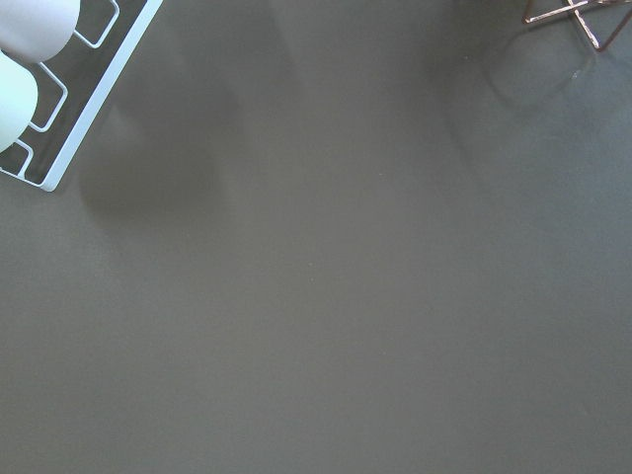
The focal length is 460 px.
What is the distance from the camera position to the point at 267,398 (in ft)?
1.052

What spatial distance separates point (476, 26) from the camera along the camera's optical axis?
0.369 m

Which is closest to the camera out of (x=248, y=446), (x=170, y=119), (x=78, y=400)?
(x=248, y=446)

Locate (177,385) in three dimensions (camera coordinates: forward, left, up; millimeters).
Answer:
(331, 100, -105)

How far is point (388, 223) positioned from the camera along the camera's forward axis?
0.339 meters

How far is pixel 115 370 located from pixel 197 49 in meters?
0.272

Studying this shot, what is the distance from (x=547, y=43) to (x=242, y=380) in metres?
0.345

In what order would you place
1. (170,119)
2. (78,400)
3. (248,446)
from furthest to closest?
(170,119)
(78,400)
(248,446)

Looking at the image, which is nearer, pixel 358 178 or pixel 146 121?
pixel 358 178

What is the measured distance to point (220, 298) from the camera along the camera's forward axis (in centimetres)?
34.2

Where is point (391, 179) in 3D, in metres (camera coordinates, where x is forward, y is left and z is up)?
(0.347, -0.057, 0.046)

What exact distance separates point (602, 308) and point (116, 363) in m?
0.345

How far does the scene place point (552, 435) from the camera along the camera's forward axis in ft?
0.960

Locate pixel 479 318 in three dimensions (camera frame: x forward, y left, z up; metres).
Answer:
(0.315, -0.112, -0.054)

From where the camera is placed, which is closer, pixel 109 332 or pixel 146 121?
pixel 109 332

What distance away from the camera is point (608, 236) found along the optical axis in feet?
1.041

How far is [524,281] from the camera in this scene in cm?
31.7

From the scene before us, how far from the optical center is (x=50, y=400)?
1.115ft

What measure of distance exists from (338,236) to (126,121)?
8.17 inches

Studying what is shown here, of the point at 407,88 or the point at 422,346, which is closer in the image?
the point at 422,346

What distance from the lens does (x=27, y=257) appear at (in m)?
0.371

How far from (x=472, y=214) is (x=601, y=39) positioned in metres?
0.175

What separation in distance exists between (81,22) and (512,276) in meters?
0.427
